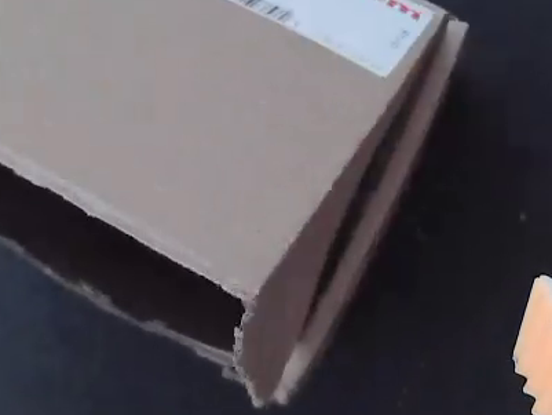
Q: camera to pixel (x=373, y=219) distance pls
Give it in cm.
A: 23.1
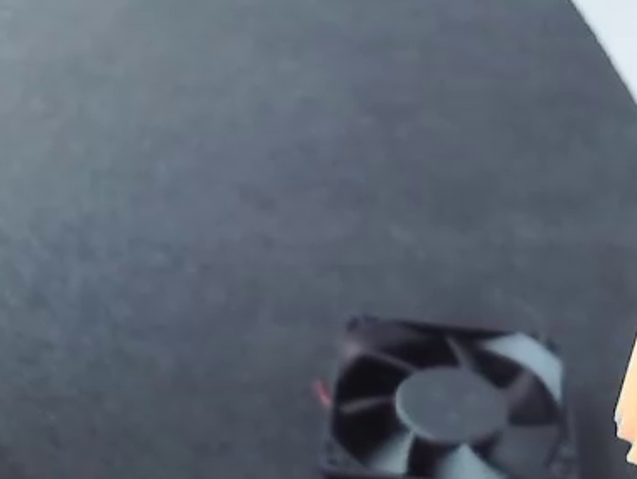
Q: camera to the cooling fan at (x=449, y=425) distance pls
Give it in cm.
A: 33.3
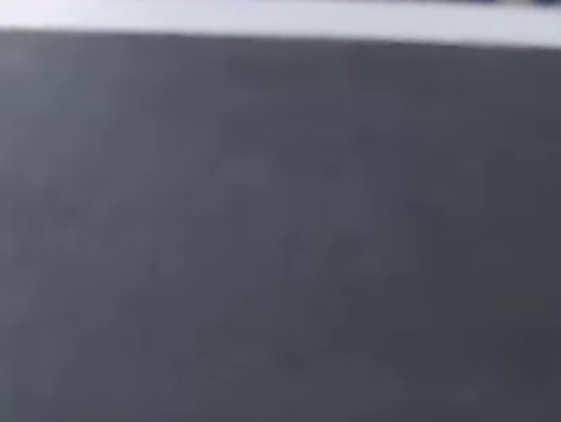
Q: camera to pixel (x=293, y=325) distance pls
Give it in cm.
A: 56.8
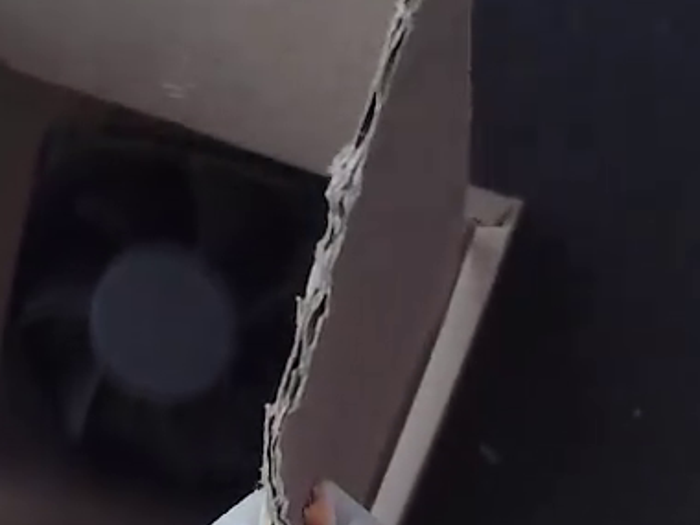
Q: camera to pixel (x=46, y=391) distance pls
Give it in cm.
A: 28.8
